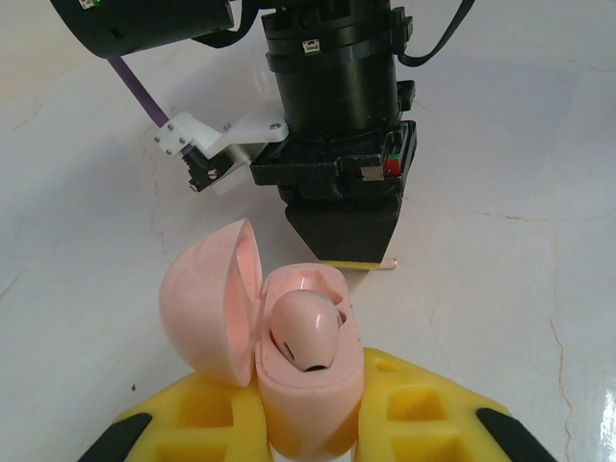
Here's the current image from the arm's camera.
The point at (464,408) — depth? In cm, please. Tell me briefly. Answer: It's 6.2 centimetres away.
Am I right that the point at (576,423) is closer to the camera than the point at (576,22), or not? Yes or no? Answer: Yes.
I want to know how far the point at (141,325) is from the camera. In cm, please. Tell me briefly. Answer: Depth: 23.8 centimetres.
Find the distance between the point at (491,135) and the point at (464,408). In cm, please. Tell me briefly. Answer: That's roughly 31.5 centimetres.
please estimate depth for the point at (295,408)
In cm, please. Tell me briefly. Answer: 6.3 centimetres, roughly.
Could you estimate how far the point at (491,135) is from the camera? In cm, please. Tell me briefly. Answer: Somewhere near 32.6 centimetres.
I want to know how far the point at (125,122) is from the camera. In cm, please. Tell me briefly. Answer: It's about 40.6 centimetres away.
